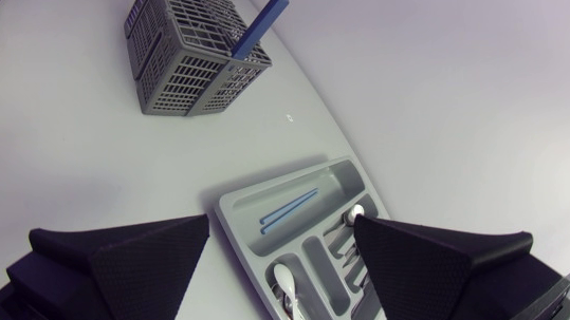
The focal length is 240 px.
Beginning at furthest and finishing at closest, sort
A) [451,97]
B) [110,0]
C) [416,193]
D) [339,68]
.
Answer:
[339,68] > [416,193] > [451,97] > [110,0]

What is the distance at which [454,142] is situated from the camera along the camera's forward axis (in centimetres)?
57.0

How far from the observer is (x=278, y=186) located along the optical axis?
33.1 centimetres

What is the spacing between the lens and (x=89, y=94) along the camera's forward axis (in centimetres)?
21.4

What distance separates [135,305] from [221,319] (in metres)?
0.209

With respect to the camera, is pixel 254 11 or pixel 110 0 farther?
pixel 254 11

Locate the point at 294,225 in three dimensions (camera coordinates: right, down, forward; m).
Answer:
(0.015, 0.101, 0.362)

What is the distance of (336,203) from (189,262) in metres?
0.429

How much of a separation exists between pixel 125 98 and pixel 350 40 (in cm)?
67.2

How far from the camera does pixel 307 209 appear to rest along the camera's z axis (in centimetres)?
41.0

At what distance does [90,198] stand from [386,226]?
244 millimetres

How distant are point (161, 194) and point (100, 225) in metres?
0.080

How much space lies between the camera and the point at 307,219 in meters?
0.390

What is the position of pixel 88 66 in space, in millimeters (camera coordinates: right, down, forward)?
(-264, -126, 223)

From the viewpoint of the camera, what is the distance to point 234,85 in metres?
0.313

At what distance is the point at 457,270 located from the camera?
4.1cm

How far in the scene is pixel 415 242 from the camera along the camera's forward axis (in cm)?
5.9

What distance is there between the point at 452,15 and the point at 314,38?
1.553 feet

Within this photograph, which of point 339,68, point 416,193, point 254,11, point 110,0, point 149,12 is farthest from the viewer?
point 254,11

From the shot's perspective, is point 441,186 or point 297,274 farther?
point 441,186

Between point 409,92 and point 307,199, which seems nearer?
point 307,199

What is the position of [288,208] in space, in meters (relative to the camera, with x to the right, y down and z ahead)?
(0.005, 0.076, 0.368)

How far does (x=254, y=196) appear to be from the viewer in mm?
303
